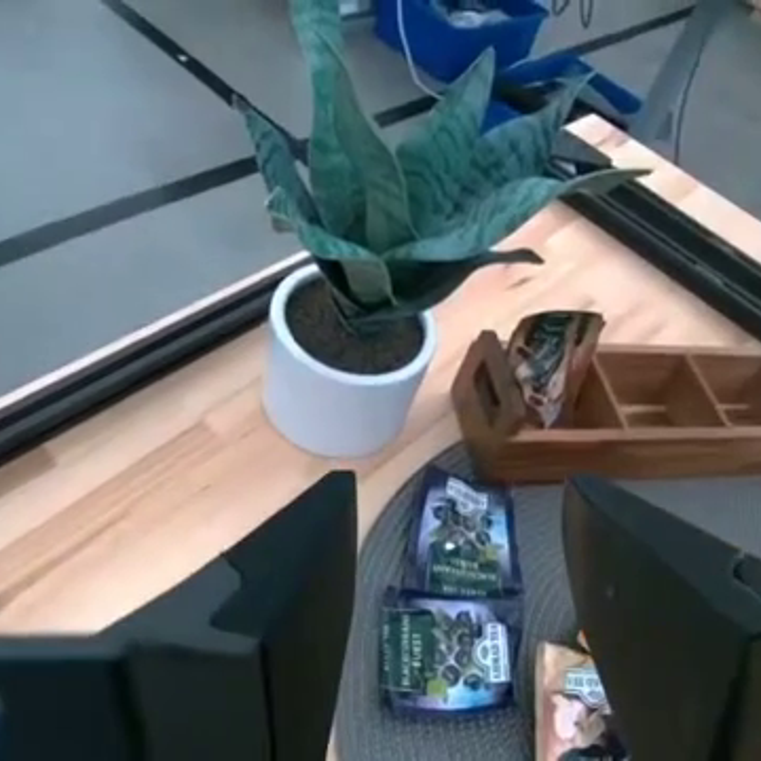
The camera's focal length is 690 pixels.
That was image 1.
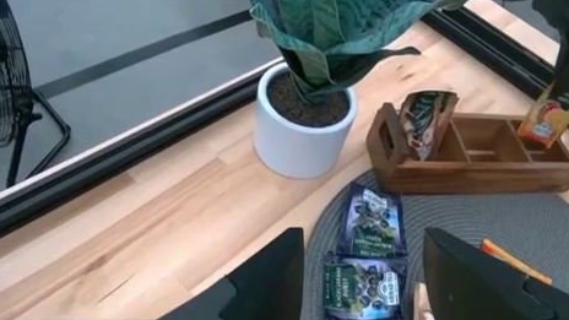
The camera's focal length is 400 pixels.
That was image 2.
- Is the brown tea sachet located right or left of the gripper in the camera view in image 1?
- right
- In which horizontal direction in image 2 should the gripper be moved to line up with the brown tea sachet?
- right
